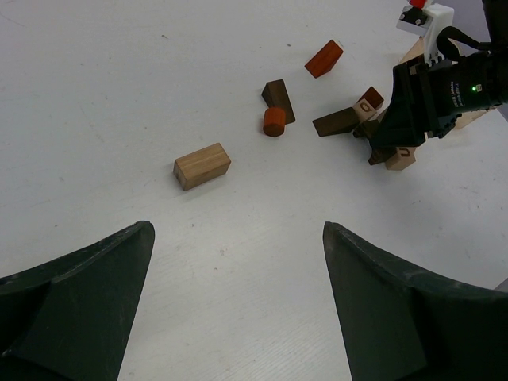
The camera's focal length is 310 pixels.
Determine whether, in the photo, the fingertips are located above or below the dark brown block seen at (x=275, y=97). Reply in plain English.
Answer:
The fingertips appear below the dark brown block seen at (x=275, y=97) in the photo.
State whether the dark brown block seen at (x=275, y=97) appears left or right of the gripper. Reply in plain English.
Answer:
In the photo, the dark brown block seen at (x=275, y=97) is found to the right of the gripper.
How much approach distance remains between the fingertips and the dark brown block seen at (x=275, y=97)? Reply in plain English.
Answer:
Ignoring sideways offset, the dark brown block seen at (x=275, y=97) is ahead of the fingertips along the approach axis by 30.8 centimetres.
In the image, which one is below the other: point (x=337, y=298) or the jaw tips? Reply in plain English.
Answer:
Point (x=337, y=298) appears below the jaw tips in the image.
